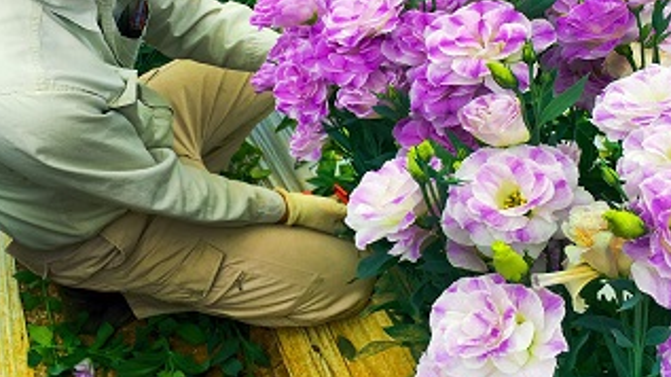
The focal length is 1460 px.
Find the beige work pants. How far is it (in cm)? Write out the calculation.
Pixel: (206, 248)
Edges: (147, 83), (341, 316)
Apparent size = √((341 − 147)² + (316 − 83)²) = 303 px
Actual size ≈ 41.2 cm
Depth = focal length × actual size / apparent size = 1460 × 41.2 / 303 = 198.5 cm
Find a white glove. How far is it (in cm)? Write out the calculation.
Pixel: (314, 212)
Edges: (278, 191), (341, 219)
Apparent size = √((341 − 278)² + (219 − 191)²) = 69 px
Actual size ≈ 9.7 cm
Depth = focal length × actual size / apparent size = 1460 × 9.7 / 69 = 205.2 cm
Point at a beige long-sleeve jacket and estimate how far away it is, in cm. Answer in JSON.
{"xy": [68, 98], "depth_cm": 171.9}
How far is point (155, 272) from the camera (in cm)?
195.2
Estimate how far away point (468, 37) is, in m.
1.298
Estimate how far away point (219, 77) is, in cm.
221.8
